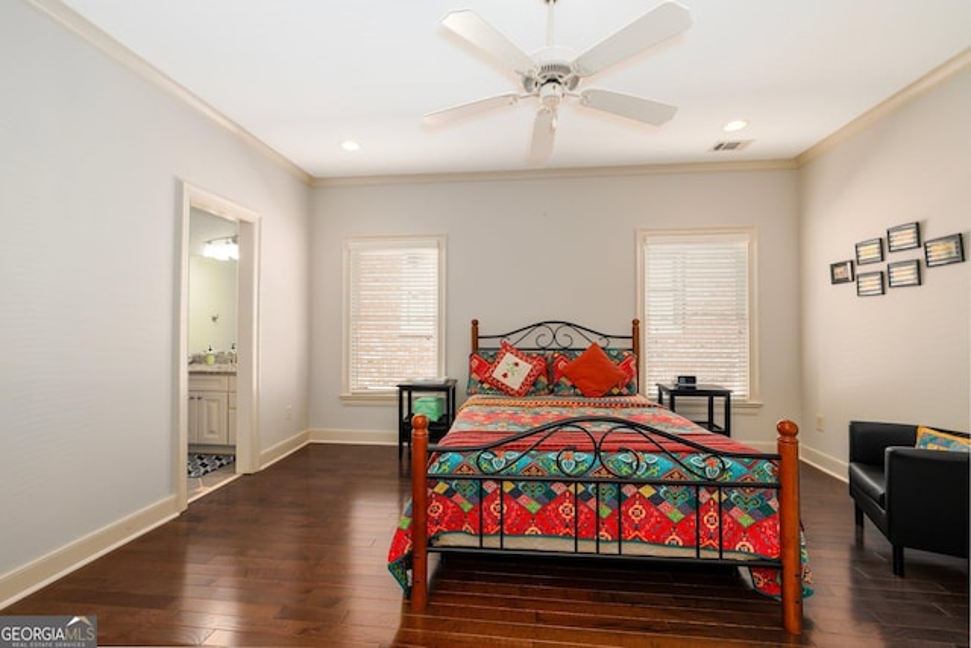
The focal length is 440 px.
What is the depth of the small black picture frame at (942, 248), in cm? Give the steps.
Endpoints: (924, 253), (964, 246)
Actual size ~ 25.8 cm
Size in the image = sqrt((964 - 924)**2 + (253 - 246)**2) = 41 px
Distance = focal length * actual size / size in the image = 440 * 25.8 / 41 = 276.9 cm
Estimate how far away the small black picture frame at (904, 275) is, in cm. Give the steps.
Endpoints: (886, 273), (921, 273)
Actual size ~ 24.4 cm
Size in the image = 921 - 886 = 35 px
Distance = focal length * actual size / size in the image = 440 * 24.4 / 35 = 306.7 cm
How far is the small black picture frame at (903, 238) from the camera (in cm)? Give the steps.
Endpoints: (886, 236), (921, 236)
Actual size ~ 24.5 cm
Size in the image = 921 - 886 = 35 px
Distance = focal length * actual size / size in the image = 440 * 24.5 / 35 = 308.0 cm
